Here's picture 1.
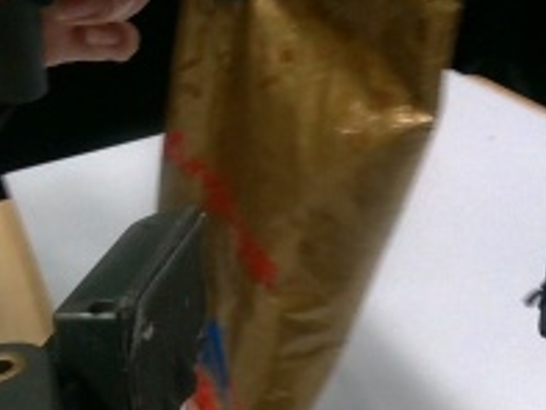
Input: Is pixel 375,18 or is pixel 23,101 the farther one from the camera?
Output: Pixel 23,101
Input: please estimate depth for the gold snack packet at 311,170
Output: 5.0 in
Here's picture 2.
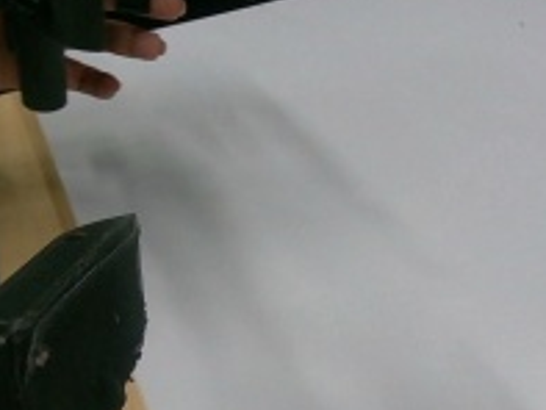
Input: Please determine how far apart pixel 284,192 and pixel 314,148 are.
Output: 2.0 in
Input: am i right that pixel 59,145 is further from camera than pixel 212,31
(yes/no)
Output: No
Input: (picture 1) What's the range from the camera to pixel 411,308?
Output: 15.4 in
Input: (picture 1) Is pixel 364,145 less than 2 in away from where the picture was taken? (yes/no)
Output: No
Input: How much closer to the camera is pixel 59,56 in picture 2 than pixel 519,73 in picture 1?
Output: 49.8 in
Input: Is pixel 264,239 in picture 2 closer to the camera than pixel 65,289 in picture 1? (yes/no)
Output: Yes
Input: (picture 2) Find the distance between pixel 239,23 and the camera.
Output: 23.3 in
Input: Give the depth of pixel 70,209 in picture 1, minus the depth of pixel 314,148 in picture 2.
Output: 3.9 in
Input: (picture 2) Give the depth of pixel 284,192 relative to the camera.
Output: 15.0 in
